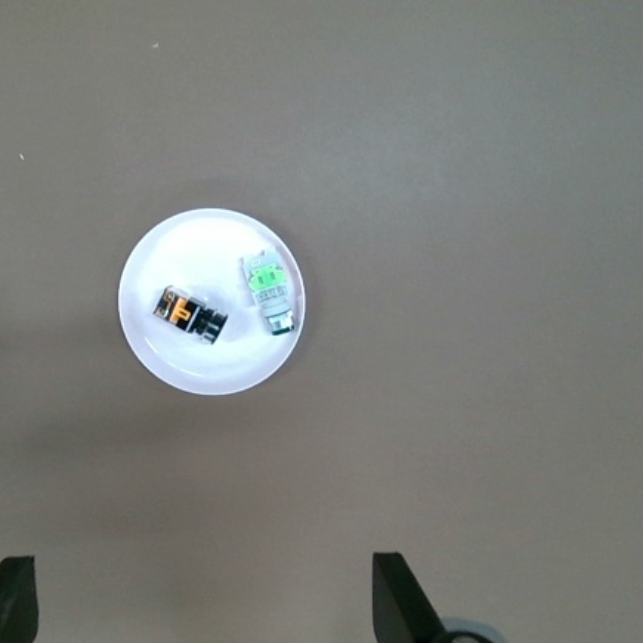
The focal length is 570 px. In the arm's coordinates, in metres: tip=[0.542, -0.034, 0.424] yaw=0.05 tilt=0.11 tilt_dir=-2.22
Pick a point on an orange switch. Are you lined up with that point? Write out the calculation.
Orange switch: pixel (189, 315)
Going straight down, the gripper lands at: (255, 332)
Offset right in the image ≈ -0.061 m
Offset up in the image ≈ 0.022 m
Image right, in the arm's axes = (cos(yaw), sin(yaw)) = (cos(0.05), sin(0.05)) = (0.999, 0.050)
Image up, in the arm's axes = (-sin(yaw), cos(yaw)) = (-0.050, 0.999)
Move = offset right * image right + offset up * image up = -0.061 * (0.999, 0.050) + 0.022 * (-0.050, 0.999) = (-0.062, 0.019) m
New position = tip + move = (0.542, -0.034) + (-0.062, 0.019) = (0.480, -0.015) m
Length of the move = sqrt((-0.062)^2 + 0.019^2) = 0.065 m
Lined up (within 0.02 m)? 0.065 >= 0.02, so no
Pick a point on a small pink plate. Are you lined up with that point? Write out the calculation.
Small pink plate: pixel (209, 249)
Going straight down, the gripper lands at: (255, 332)
Offset right in the image ≈ -0.045 m
Offset up in the image ≈ 0.083 m
Image right, in the arm's axes = (cos(yaw), sin(yaw)) = (cos(0.05), sin(0.05)) = (0.999, 0.050)
Image up, in the arm's axes = (-sin(yaw), cos(yaw)) = (-0.050, 0.999)
Move = offset right * image right + offset up * image up = -0.045 * (0.999, 0.050) + 0.083 * (-0.050, 0.999) = (-0.049, 0.081) m
New position = tip + move = (0.542, -0.034) + (-0.049, 0.081) = (0.493, 0.047) m
Length of the move = sqrt((-0.049)^2 + 0.081^2) = 0.095 m
Lined up (within 0.02 m)? 0.095 >= 0.02, so no
